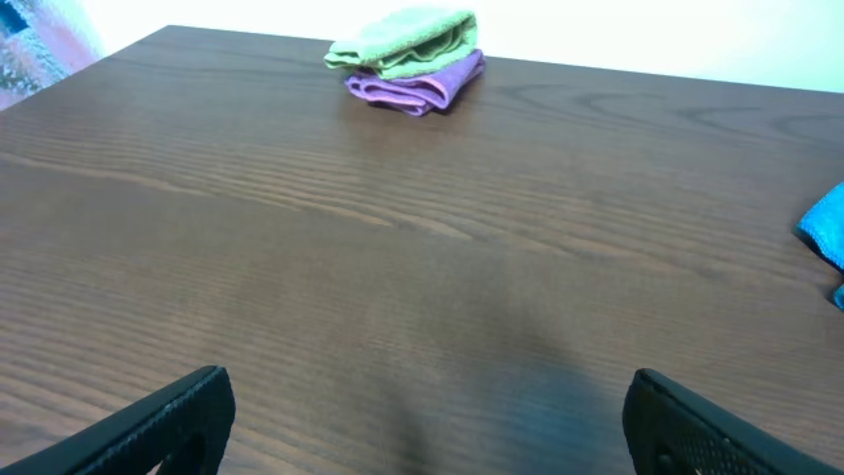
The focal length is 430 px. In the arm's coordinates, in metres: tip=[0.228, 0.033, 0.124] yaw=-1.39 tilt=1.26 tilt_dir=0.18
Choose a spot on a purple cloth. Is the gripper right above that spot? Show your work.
Purple cloth: pixel (414, 94)
Where the gripper would land: below the picture
Gap right in the picture ≈ -0.010 m
Gap up in the picture ≈ 0.374 m
Picture right, in the arm's axes = (cos(yaw), sin(yaw)) = (cos(-1.39), sin(-1.39)) = (0.180, -0.984)
Picture up, in the arm's axes = (-sin(yaw), cos(yaw)) = (0.984, 0.180)
Move = gap right · picture right + gap up · picture up = -0.010 · (0.180, -0.984) + 0.374 · (0.984, 0.180) = (0.366, 0.077) m
Goal = tip + move = (0.228, 0.033) + (0.366, 0.077) = (0.594, 0.110) m
Distance to move = √(0.366² + 0.077²) = 0.374 m
Lined up (within 0.02 m)? 0.374 ≥ 0.02, so no
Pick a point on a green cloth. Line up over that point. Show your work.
Green cloth: pixel (423, 38)
Where the gripper would land: below the picture
Gap right in the picture ≈ -0.002 m
Gap up in the picture ≈ 0.414 m
Picture right, in the arm's axes = (cos(yaw), sin(yaw)) = (cos(-1.39), sin(-1.39)) = (0.180, -0.984)
Picture up, in the arm's axes = (-sin(yaw), cos(yaw)) = (0.984, 0.180)
Move = gap right · picture right + gap up · picture up = -0.002 · (0.180, -0.984) + 0.414 · (0.984, 0.180) = (0.407, 0.076) m
Goal = tip + move = (0.228, 0.033) + (0.407, 0.076) = (0.635, 0.109) m
Distance to move = √(0.407² + 0.076²) = 0.414 m
Lined up before moving (within 0.02 m)? 0.414 ≥ 0.02, so no
